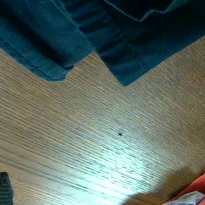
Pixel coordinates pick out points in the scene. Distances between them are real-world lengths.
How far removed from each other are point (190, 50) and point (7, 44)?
10.1 cm

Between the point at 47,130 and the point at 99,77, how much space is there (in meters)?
0.05

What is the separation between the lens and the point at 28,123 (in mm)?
152

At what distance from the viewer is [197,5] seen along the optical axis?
79 mm

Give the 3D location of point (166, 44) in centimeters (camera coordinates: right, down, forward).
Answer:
(2.5, -2.3, 8.4)

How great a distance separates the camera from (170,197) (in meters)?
0.20

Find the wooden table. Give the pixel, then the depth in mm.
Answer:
(4, 118), 149 mm

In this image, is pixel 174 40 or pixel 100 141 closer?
pixel 174 40

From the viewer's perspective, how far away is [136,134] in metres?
0.16

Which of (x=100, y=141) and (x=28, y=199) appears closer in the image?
(x=100, y=141)

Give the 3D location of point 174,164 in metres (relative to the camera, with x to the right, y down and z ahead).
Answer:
(0.061, 0.052, 0.182)

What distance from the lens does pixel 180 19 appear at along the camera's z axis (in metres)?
0.08

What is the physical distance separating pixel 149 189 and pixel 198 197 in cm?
4.4

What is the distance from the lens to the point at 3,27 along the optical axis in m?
0.09

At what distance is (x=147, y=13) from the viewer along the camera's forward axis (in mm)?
79

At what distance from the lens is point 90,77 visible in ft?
0.46

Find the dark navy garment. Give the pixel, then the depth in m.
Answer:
(127,28), 0.084 m

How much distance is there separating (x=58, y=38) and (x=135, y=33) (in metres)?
0.03

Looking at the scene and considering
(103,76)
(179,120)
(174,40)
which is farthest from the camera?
(179,120)
